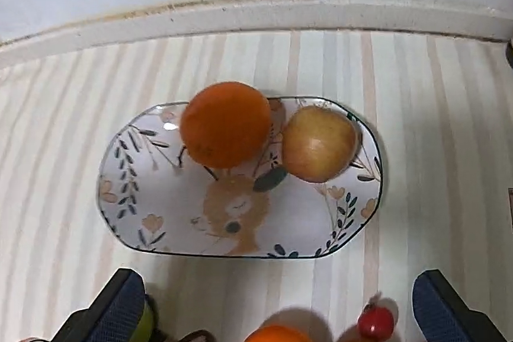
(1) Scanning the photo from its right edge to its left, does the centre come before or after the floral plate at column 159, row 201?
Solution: Before.
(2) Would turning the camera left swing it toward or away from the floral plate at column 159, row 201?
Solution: Toward.
